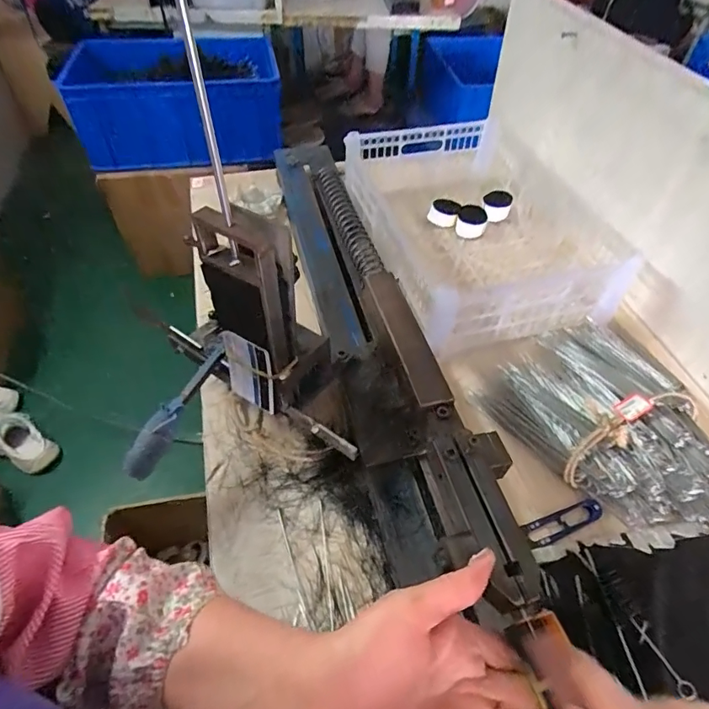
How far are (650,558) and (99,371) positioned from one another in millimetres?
1431

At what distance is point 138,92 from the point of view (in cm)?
122.1

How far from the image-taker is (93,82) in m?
1.18

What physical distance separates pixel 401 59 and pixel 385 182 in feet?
5.51

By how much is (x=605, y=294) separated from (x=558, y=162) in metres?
0.23

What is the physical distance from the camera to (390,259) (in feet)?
2.28

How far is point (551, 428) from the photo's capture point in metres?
0.52

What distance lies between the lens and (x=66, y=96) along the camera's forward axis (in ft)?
4.20

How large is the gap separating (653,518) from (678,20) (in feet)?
6.93

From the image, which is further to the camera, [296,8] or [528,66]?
[296,8]

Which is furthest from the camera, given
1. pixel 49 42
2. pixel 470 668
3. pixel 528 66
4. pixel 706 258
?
pixel 49 42

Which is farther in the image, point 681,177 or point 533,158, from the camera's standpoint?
point 533,158

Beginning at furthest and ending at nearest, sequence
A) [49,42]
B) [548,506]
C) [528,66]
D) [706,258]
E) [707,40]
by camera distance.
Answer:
[49,42]
[707,40]
[528,66]
[706,258]
[548,506]

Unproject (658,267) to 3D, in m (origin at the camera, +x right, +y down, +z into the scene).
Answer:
(0.379, -0.109, 0.584)

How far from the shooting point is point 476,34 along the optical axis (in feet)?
5.91

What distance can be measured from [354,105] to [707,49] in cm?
151.4

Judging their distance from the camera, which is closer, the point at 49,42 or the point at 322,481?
the point at 322,481

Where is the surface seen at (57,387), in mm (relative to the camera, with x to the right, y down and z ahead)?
(-883, 99, 1395)

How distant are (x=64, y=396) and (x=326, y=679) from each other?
1.39m

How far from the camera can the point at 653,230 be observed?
57.5cm

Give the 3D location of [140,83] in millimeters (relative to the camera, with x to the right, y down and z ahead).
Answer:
(-572, -723, 1253)

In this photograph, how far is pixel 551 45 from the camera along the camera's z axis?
2.174 feet

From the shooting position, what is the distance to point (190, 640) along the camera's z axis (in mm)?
272
